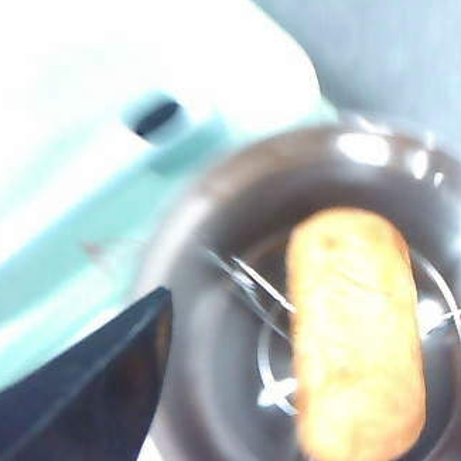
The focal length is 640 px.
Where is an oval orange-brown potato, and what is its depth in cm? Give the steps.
Position in the image: (351, 338)
Endpoints: (291, 343), (420, 334)
Span in pixels = √((420 - 291)² + (343 - 334)²) = 129 px
Real span ≈ 4.6 cm
Depth = focal length · real span / span in pixels = 640 · 4.6 / 129 = 22.8 cm
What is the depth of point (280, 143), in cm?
23.1
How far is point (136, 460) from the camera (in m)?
0.104
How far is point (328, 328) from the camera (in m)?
0.225
